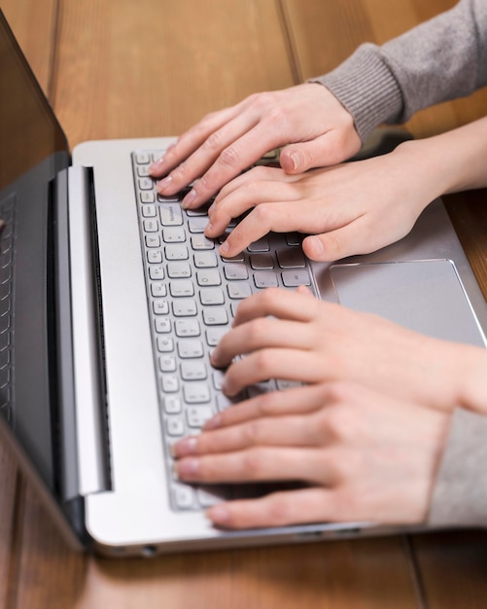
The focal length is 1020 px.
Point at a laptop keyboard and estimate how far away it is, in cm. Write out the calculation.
Location: (199, 308)
Edge pixels: (161, 151), (199, 507)
Size in pixels = √((199 − 161)² + (507 − 151)²) = 358 px
True size ≈ 32.4 cm
Distance = focal length × true size ÷ size in pixels = 1020 × 32.4 ÷ 358 = 92.3 cm
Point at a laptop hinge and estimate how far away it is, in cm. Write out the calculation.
Location: (79, 341)
Edge pixels: (73, 169), (85, 493)
Size in pixels = √((85 − 73)² + (493 − 169)²) = 324 px
True size ≈ 27.7 cm
Distance = focal length × true size ÷ size in pixels = 1020 × 27.7 ÷ 324 = 87.2 cm
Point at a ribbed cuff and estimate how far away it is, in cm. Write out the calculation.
Location: (365, 89)
Edge pixels: (349, 57), (383, 122)
Size in pixels = √((383 − 349)² + (122 − 57)²) = 73 px
True size ≈ 7.5 cm
Distance = focal length × true size ÷ size in pixels = 1020 × 7.5 ÷ 73 = 104.8 cm
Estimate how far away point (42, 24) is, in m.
1.202
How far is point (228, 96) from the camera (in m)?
1.129
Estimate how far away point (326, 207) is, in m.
0.939
